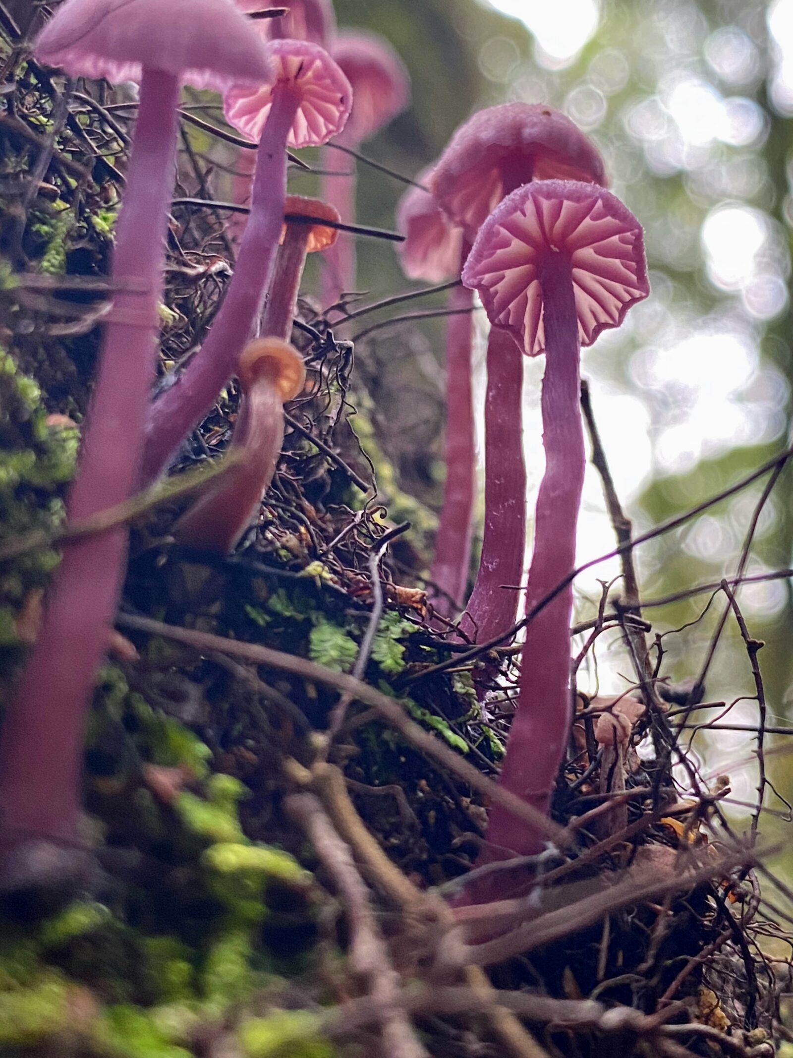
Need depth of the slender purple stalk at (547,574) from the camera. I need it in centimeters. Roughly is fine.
13 centimeters
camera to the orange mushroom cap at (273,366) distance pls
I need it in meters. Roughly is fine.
0.13 meters
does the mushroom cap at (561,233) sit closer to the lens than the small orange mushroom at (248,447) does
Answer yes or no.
no
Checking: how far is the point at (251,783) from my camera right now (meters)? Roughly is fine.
0.12 meters
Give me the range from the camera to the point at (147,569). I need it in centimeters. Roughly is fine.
12 centimeters
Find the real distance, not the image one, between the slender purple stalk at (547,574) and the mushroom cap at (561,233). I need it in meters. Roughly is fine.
0.04 meters
